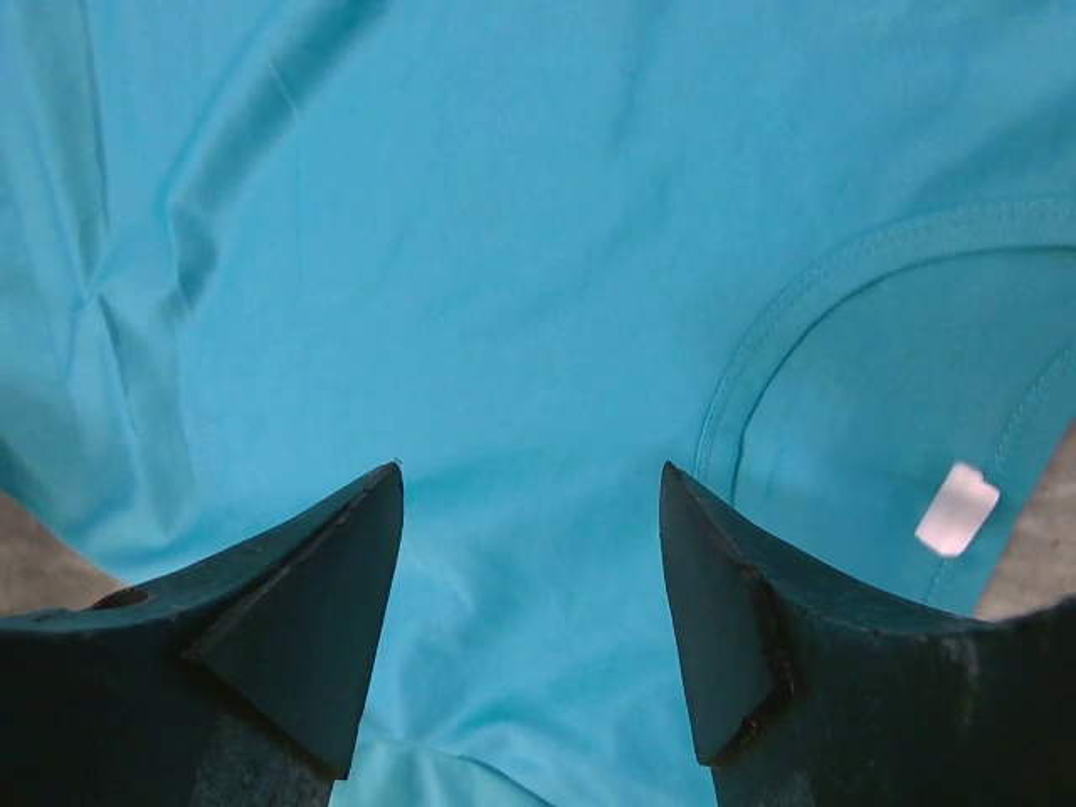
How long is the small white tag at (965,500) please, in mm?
28 millimetres.
